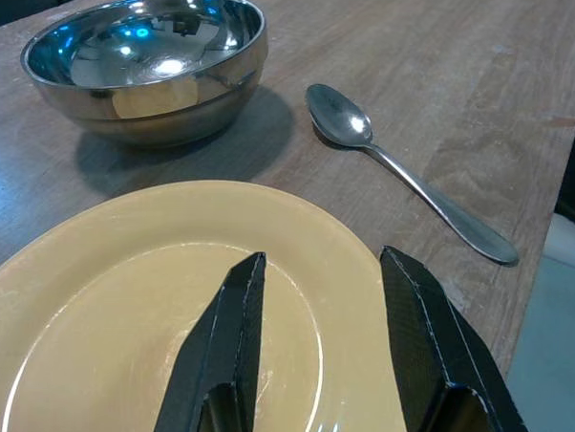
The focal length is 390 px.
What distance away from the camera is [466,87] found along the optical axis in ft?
1.084

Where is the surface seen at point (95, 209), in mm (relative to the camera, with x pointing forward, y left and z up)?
(222, 109, 4)

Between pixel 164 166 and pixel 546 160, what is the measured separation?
10.37 inches

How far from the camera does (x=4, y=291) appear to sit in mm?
190

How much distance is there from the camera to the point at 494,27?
16.54 inches

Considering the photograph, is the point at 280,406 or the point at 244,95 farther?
the point at 244,95

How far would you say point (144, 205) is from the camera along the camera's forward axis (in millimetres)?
224

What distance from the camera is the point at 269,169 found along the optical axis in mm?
266

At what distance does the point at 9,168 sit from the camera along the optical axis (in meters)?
0.288

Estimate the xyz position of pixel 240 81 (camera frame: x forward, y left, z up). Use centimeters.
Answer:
(26.0, 3.1, 9.0)

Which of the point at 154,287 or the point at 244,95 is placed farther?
the point at 244,95

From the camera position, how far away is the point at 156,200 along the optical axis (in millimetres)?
225

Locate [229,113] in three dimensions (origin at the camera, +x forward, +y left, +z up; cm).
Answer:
(27.8, 4.1, 7.3)

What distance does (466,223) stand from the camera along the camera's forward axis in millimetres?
225

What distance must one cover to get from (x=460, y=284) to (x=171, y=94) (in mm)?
197

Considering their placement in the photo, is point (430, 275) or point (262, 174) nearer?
point (430, 275)

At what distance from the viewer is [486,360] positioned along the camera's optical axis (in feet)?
0.228

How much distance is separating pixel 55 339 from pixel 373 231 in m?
0.172

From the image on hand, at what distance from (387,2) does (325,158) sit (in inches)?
13.21

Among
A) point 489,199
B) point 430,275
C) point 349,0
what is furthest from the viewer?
point 349,0

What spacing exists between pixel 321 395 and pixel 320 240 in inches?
2.84

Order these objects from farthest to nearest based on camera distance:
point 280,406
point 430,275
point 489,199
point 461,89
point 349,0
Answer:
1. point 349,0
2. point 461,89
3. point 489,199
4. point 280,406
5. point 430,275

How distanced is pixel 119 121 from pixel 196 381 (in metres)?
0.219
